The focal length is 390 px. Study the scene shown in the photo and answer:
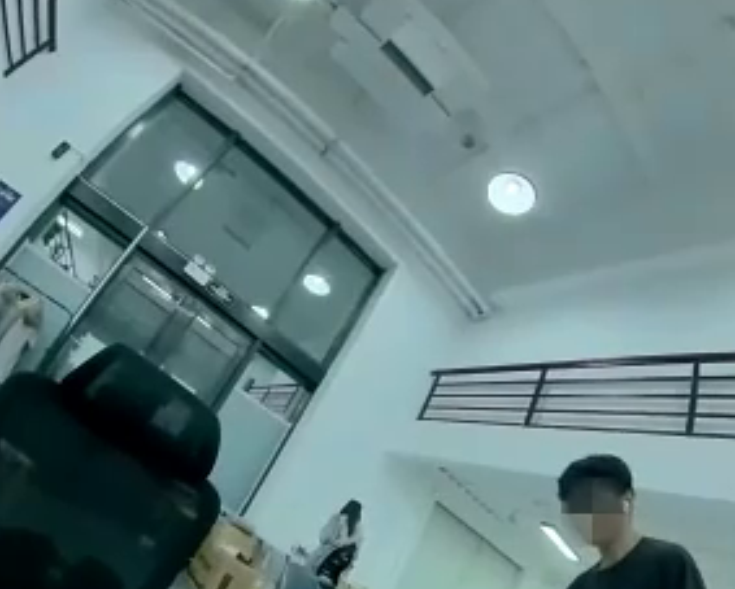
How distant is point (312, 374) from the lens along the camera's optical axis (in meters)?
4.772

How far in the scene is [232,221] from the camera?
4.746m

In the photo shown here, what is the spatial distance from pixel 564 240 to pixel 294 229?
3.665 m

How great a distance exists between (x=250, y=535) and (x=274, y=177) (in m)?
4.413

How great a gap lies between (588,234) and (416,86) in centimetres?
307.4

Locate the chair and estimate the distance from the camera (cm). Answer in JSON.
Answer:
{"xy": [53, 530], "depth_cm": 47.4}

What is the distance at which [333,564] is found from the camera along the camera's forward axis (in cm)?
306.9

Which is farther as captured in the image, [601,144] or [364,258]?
[364,258]

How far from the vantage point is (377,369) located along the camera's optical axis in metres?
5.117

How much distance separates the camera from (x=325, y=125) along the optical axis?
483.5 cm

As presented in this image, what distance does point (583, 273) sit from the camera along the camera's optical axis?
17.318 ft

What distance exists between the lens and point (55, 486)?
50.7cm

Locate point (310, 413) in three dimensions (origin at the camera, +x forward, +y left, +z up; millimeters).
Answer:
(4420, 652, -1378)

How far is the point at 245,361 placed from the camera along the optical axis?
13.979 feet

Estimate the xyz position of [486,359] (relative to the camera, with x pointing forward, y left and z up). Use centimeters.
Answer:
(523.5, -160.1, -80.9)

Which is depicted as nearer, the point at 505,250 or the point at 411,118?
the point at 411,118

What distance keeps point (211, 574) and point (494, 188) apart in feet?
16.447

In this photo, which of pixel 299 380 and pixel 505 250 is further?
pixel 505 250
